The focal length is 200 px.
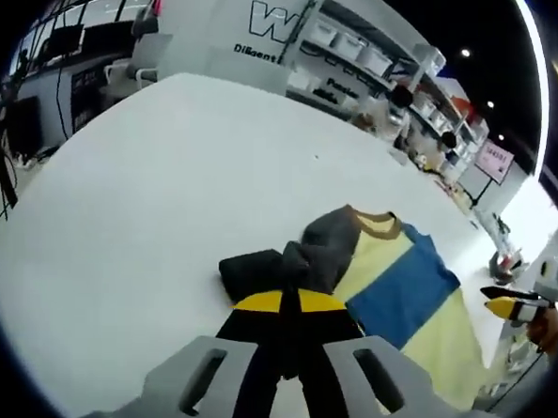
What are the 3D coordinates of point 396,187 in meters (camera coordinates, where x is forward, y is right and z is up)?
(0.513, 0.346, 0.062)

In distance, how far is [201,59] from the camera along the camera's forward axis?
1674mm

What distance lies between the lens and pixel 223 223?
202 mm

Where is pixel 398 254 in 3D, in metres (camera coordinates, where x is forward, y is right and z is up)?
(0.271, 0.189, -0.073)

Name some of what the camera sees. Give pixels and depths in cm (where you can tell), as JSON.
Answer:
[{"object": "white table", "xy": [142, 175], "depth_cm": 20.0}, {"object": "dark sleeve", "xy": [259, 270]}]

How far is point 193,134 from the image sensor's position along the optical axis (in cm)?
30.5

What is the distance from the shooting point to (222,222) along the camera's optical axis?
0.202m

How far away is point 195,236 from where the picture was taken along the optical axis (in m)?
0.178

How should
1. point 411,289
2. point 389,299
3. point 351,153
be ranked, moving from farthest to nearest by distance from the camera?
point 351,153 → point 411,289 → point 389,299

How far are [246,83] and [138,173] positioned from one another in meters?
0.903

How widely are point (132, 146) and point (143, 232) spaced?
0.533 feet

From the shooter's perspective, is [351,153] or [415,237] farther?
[351,153]

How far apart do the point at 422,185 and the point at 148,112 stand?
1.000m

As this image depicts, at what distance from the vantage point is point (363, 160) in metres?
0.553

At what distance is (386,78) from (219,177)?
10.482 ft

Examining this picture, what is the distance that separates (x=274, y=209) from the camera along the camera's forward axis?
0.810 feet

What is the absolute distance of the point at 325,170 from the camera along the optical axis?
38.8 cm

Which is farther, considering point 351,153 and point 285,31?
point 285,31
